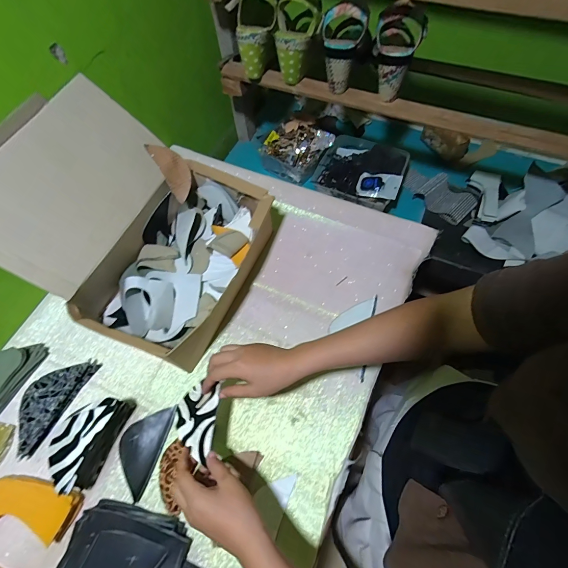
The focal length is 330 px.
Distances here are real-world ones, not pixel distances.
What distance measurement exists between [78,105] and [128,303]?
1.043 ft

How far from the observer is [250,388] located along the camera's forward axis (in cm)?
42.5

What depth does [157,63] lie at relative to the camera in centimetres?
74.0

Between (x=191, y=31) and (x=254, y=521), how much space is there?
89.4 cm

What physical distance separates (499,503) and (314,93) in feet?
2.346

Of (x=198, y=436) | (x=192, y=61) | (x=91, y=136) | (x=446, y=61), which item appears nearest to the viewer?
(x=198, y=436)

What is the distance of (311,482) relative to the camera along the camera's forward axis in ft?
1.549

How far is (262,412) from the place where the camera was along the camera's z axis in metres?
0.516

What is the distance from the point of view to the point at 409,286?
610mm

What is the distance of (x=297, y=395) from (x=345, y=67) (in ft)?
1.943

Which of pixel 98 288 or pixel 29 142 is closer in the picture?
pixel 29 142

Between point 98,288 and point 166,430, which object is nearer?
point 166,430

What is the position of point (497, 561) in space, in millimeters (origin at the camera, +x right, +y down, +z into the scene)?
(125, 162, 193)

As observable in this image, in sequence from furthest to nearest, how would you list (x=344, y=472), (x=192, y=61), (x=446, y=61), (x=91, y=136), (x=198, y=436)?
(x=192, y=61) > (x=446, y=61) > (x=91, y=136) > (x=344, y=472) > (x=198, y=436)

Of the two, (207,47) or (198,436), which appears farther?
(207,47)

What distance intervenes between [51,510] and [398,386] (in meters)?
0.542

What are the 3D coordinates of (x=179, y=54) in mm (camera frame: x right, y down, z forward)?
(-236, -517, 745)

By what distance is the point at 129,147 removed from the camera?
22.03 inches

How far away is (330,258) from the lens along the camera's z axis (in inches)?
24.73

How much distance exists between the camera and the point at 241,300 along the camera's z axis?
0.604 meters

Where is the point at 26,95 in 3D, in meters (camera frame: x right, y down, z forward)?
(-0.359, -0.263, 0.461)

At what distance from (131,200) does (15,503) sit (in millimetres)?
471

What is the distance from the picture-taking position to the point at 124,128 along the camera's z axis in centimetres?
55.0
